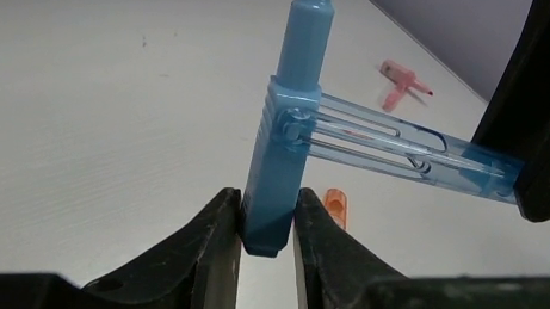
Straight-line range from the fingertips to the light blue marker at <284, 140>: 0.040 metres.
